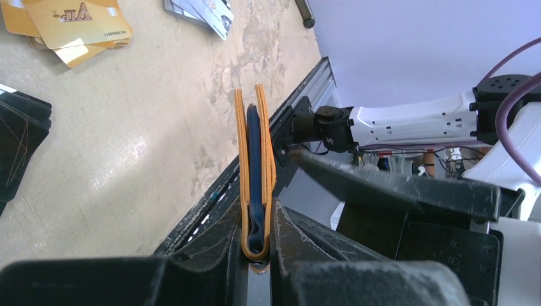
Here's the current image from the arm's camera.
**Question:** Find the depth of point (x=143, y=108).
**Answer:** 0.340 m

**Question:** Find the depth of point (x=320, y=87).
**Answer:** 0.761 m

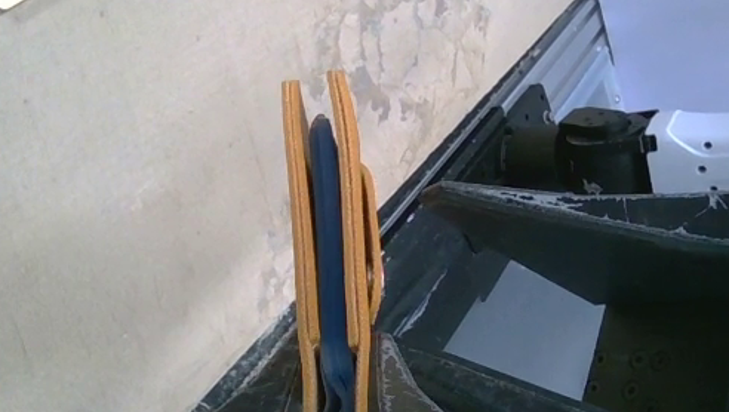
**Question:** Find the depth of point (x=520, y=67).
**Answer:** 0.645 m

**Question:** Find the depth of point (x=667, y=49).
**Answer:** 0.756 m

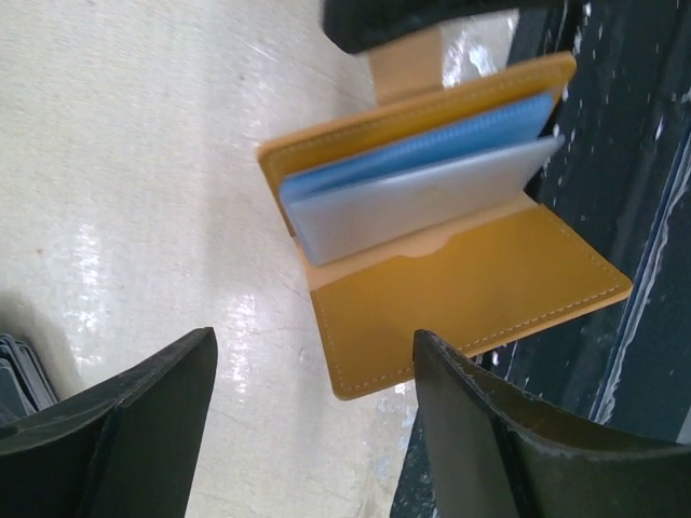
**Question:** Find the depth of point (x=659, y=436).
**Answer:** 0.243 m

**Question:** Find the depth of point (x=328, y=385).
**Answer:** 0.228 m

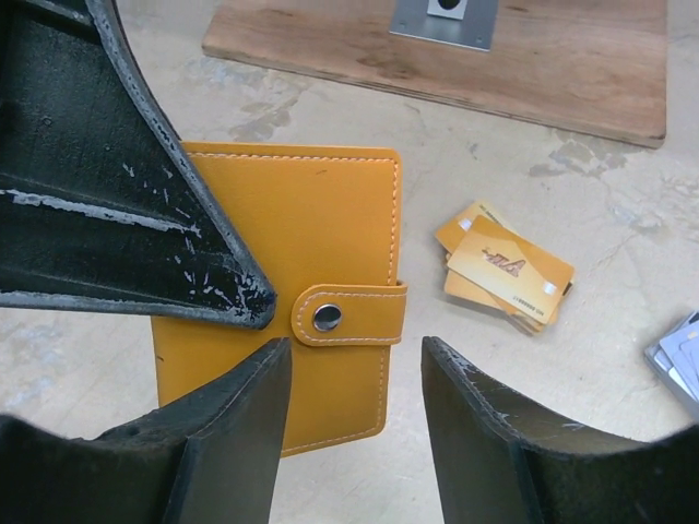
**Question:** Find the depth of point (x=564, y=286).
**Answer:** 0.356 m

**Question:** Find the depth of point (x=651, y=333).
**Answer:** 0.364 m

